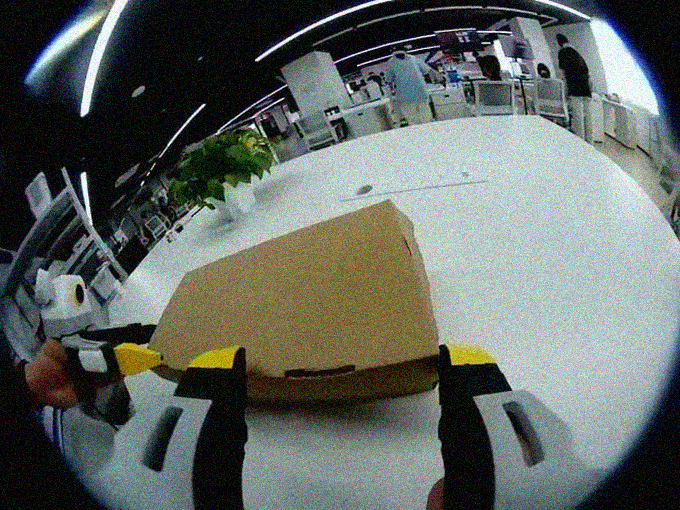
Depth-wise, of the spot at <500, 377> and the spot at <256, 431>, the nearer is the spot at <500, 377>.
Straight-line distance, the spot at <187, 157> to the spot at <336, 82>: 213.6 inches.
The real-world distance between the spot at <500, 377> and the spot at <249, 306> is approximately 6.3 inches.
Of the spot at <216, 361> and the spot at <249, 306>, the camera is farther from the spot at <249, 306>.
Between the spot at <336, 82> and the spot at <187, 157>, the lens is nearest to the spot at <187, 157>.
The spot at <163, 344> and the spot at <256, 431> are 5.1 inches apart.
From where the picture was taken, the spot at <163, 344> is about 6.4 inches away.
